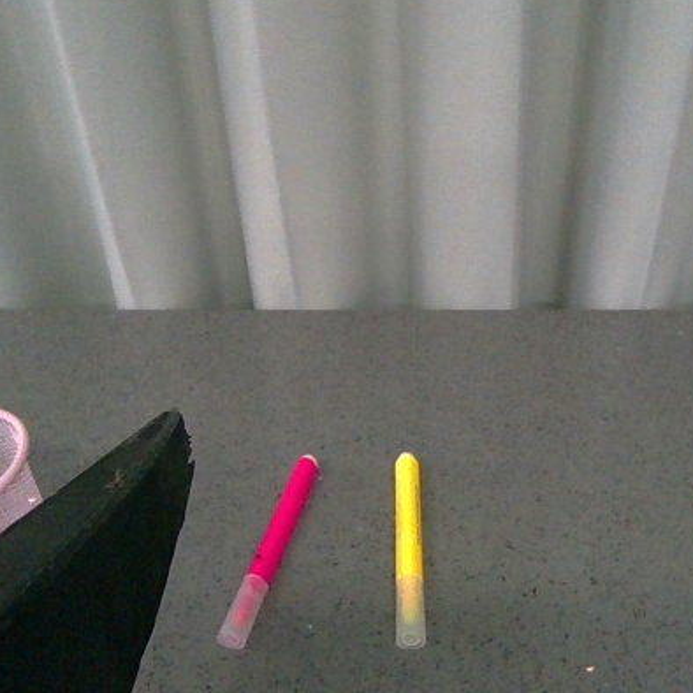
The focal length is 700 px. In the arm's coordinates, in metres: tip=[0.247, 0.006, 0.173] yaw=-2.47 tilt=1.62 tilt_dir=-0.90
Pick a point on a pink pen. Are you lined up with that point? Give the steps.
Pink pen: at (234, 632)
Spot straight below the gripper: below the image
Gap right in the image: about -0.106 m
Gap up in the image: about 0.159 m
Image right, in the arm's axes = (cos(yaw), sin(yaw)) = (cos(-2.47), sin(-2.47)) = (-0.783, -0.622)
Image up, in the arm's axes = (-sin(yaw), cos(yaw)) = (0.622, -0.783)
Move = gap right * image right + gap up * image up = -0.106 * (-0.783, -0.622) + 0.159 * (0.622, -0.783) = (0.182, -0.059) m
Target = tip + move = (0.247, 0.006) + (0.182, -0.059) = (0.429, -0.053) m
Length of the move = sqrt(0.182^2 + (-0.059)^2) = 0.191 m
Lined up (within 0.02 m)? 0.191 >= 0.02, so no
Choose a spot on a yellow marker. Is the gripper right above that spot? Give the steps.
Yellow marker: at (410, 530)
Spot straight below the gripper: below the image
Gap right in the image: about -0.015 m
Gap up in the image: about 0.219 m
Image right, in the arm's axes = (cos(yaw), sin(yaw)) = (cos(-2.47), sin(-2.47)) = (-0.783, -0.622)
Image up, in the arm's axes = (-sin(yaw), cos(yaw)) = (0.622, -0.783)
Move = gap right * image right + gap up * image up = -0.015 * (-0.783, -0.622) + 0.219 * (0.622, -0.783) = (0.148, -0.162) m
Target = tip + move = (0.247, 0.006) + (0.148, -0.162) = (0.395, -0.156) m
Length of the move = sqrt(0.148^2 + (-0.162)^2) = 0.219 m
Lined up (within 0.02 m)? 0.219 >= 0.02, so no
